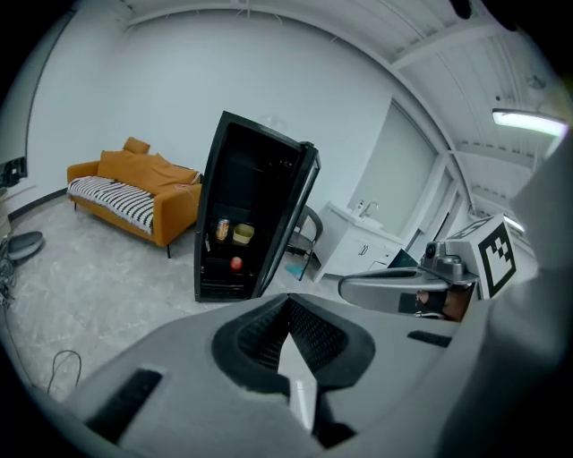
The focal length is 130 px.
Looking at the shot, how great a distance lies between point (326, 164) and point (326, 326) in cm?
147.9

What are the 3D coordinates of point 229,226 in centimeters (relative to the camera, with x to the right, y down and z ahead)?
(-33.8, -0.9, 78.0)

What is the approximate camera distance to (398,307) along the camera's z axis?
85 millimetres

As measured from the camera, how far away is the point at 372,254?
1.338m

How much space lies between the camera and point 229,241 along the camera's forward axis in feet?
2.385

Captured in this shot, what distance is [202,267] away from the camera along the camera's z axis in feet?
2.304

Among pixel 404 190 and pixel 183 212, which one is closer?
pixel 183 212

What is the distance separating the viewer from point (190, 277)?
2.848 ft

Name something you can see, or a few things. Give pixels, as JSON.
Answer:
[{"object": "yellow container", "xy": [243, 235]}]

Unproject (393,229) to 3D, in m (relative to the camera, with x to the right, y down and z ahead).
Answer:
(1.829, 0.022, 1.946)

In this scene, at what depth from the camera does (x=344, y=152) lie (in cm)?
125.4

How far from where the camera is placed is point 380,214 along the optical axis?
68.16 inches

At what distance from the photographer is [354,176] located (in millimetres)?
1412

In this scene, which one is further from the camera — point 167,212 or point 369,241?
point 369,241

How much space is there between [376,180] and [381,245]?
825mm

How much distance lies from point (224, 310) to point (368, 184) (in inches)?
73.56

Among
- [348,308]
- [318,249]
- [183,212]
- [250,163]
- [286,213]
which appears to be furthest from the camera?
[318,249]

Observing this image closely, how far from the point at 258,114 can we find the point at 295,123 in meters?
0.341
